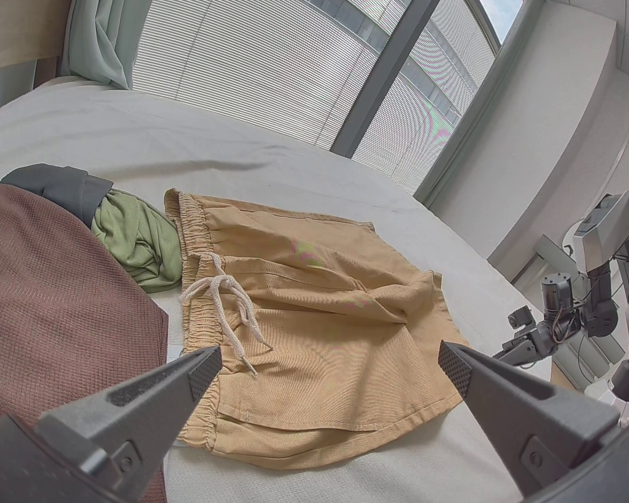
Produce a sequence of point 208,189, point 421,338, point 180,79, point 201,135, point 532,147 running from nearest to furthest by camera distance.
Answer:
point 421,338 → point 208,189 → point 201,135 → point 180,79 → point 532,147

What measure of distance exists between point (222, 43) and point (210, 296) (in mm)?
1151

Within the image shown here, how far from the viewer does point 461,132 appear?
1605 millimetres

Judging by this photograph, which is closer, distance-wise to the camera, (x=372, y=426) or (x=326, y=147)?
(x=372, y=426)

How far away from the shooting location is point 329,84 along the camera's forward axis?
1.149m

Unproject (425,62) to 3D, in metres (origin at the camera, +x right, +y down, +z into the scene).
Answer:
(0.753, -1.283, 1.188)

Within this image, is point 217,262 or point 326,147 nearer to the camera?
point 217,262

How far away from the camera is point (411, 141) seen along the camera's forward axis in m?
1.611

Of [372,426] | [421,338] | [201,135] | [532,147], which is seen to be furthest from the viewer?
[532,147]

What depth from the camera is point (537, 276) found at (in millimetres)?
1735

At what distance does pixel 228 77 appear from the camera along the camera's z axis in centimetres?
88.9

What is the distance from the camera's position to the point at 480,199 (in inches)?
66.35

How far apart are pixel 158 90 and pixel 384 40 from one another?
1.325 m

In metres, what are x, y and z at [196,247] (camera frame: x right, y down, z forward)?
(-0.131, -0.003, 0.245)

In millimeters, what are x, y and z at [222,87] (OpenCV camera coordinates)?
(-447, -766, 912)

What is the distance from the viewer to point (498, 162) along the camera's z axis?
1.535 m

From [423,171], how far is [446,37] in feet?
3.675

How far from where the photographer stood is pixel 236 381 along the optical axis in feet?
0.591

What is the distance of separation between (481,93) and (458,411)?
228.0 centimetres

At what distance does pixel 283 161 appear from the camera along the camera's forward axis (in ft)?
2.386

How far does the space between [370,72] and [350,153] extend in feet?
1.806

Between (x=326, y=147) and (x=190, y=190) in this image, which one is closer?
(x=190, y=190)

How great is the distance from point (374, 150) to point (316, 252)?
1500 mm
